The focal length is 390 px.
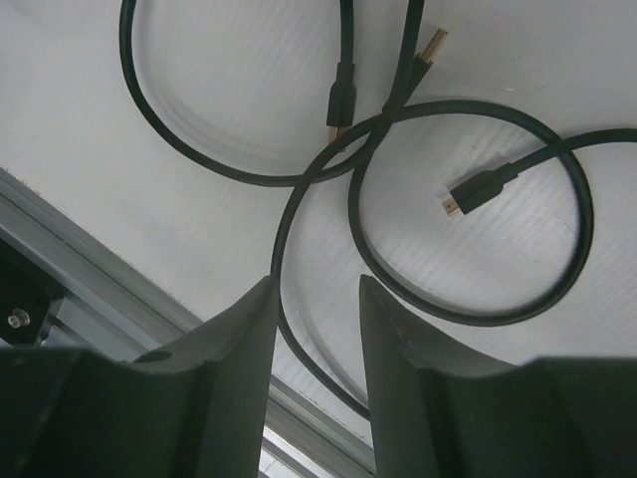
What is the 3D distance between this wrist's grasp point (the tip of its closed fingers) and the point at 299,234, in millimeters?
63

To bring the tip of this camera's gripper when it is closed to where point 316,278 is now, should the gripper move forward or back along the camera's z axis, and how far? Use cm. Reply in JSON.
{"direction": "forward", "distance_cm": 6.4}

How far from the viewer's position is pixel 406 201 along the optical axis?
0.188m

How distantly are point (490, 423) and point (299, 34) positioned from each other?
177 millimetres

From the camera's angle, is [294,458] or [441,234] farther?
[294,458]

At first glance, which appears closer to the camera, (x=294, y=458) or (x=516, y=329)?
(x=516, y=329)

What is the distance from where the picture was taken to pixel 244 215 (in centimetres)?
21.1

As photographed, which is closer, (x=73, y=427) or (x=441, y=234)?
(x=73, y=427)

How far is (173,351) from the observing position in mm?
80

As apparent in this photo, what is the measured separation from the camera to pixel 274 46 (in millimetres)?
179

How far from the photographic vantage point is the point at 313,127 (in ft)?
0.613

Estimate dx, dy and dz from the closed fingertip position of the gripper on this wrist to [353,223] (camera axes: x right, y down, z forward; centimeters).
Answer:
(1.8, -2.8, 4.3)

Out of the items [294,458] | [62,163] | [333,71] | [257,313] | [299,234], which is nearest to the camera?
[257,313]

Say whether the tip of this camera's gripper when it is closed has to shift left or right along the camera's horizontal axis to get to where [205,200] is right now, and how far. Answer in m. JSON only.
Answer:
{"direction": "left", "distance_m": 0.062}

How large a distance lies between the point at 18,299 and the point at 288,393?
0.622 ft

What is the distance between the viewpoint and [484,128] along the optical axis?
6.68 inches

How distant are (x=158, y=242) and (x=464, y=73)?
7.31 inches

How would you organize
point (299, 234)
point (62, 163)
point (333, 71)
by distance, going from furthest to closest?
point (62, 163), point (299, 234), point (333, 71)

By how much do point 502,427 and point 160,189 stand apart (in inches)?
8.46

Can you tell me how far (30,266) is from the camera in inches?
9.95

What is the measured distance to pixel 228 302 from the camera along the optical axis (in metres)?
0.233

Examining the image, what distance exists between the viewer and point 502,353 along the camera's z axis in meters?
0.202

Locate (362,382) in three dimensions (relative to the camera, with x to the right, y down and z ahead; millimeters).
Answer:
(25, 82, 229)

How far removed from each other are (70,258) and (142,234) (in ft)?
0.199

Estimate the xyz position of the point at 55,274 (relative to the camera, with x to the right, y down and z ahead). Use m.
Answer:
(-0.174, 0.020, 0.254)

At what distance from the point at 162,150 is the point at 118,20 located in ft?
0.215

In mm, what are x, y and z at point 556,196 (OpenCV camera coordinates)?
(106, -21, 171)
